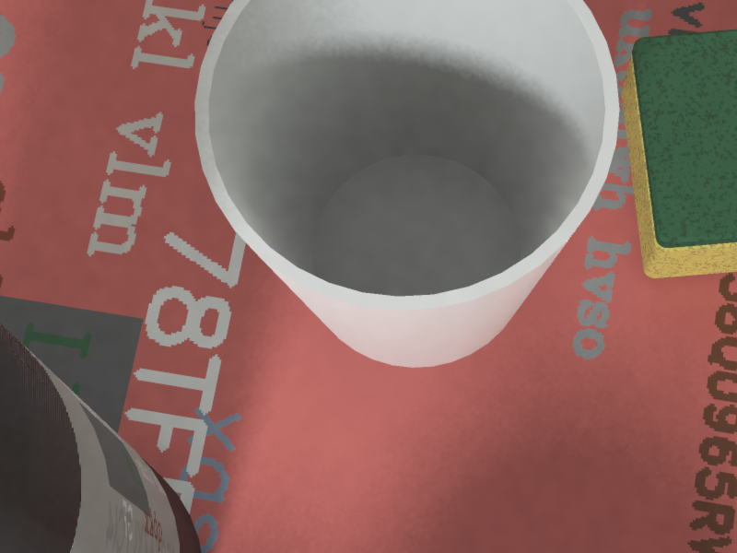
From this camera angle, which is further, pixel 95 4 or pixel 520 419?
pixel 95 4

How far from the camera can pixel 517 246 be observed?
452mm

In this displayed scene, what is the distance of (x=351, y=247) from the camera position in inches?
17.89

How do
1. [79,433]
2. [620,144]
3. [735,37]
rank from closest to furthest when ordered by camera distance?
[79,433], [735,37], [620,144]

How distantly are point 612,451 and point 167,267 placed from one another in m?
0.134

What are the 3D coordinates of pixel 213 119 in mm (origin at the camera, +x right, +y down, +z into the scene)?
(-34, -34, 355)

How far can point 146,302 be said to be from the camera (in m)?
0.457

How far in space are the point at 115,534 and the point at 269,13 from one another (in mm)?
124

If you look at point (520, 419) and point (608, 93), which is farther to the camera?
point (520, 419)

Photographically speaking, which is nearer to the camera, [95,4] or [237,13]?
[237,13]

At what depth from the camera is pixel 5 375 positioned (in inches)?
10.10

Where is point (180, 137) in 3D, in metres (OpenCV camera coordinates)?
(-0.054, -0.040, 0.470)

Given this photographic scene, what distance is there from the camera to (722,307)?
0.448 metres

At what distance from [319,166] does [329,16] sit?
0.203 feet

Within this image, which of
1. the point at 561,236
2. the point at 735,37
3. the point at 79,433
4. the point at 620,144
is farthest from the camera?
the point at 620,144

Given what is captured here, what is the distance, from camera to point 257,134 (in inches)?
15.40

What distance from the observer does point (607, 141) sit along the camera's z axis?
0.345 meters

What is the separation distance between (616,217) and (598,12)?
0.063 metres

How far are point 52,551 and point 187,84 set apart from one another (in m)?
0.223

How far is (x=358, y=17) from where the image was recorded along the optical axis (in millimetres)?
392

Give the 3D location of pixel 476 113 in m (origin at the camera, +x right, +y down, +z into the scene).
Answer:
(0.029, -0.043, 0.430)

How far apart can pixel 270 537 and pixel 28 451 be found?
188 millimetres

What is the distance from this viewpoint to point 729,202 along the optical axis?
0.420 m
